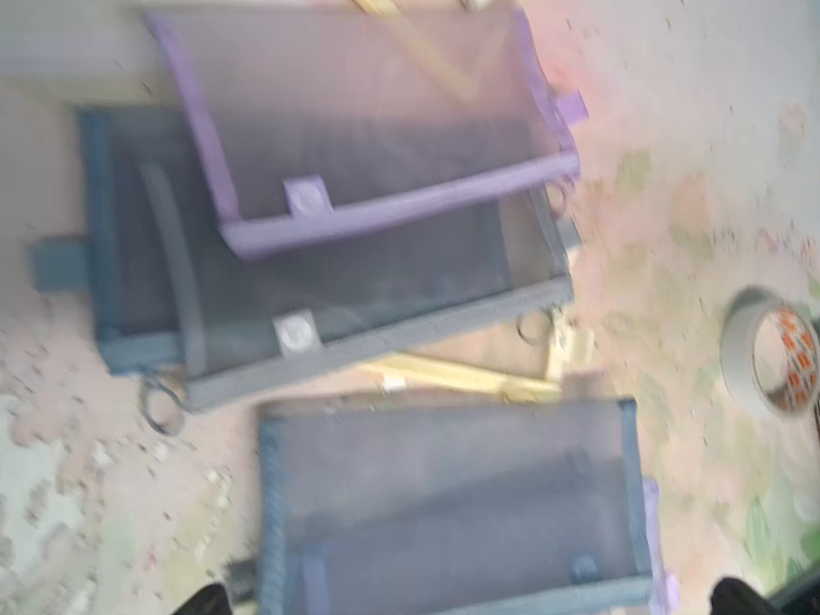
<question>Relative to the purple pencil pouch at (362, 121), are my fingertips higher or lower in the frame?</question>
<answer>lower</answer>
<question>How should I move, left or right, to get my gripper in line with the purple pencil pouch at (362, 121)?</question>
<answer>left</answer>
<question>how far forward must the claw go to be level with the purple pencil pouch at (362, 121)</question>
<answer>approximately 25.7 cm</answer>
